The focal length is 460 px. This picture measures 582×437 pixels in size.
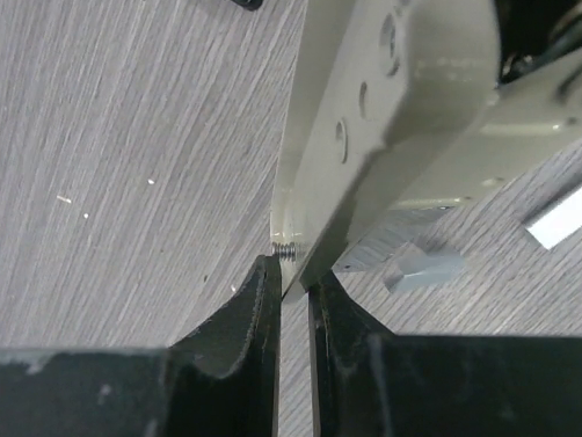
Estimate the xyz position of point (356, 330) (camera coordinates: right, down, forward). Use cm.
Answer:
(1.2, 2.1, 8.6)

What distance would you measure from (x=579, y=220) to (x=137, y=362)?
189 millimetres

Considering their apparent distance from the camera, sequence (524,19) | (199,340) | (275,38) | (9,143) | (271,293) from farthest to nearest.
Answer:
(9,143)
(275,38)
(271,293)
(199,340)
(524,19)

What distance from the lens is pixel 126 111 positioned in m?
0.240

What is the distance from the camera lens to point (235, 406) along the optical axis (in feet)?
0.167

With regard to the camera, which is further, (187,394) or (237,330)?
(237,330)

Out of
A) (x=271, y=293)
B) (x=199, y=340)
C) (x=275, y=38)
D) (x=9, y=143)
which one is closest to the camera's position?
(x=199, y=340)

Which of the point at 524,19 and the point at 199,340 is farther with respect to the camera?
the point at 199,340

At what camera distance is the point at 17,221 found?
297 mm

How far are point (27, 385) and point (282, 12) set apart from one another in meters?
0.191

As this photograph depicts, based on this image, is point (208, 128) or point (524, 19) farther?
point (208, 128)

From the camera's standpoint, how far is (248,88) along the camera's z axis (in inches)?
8.29

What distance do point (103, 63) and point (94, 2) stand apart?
0.029 m

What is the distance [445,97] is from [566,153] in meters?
0.148

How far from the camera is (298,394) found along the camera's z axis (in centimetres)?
25.4

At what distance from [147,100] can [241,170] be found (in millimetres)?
62

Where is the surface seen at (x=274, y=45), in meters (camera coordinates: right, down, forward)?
(-0.007, -0.076, 0.200)

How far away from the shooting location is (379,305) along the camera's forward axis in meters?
0.219

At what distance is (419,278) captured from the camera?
0.639ft

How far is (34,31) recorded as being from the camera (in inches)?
9.73

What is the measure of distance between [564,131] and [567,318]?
0.153 meters

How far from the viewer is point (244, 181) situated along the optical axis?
0.226 metres

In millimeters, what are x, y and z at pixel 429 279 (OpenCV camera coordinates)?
(61, 27, 197)
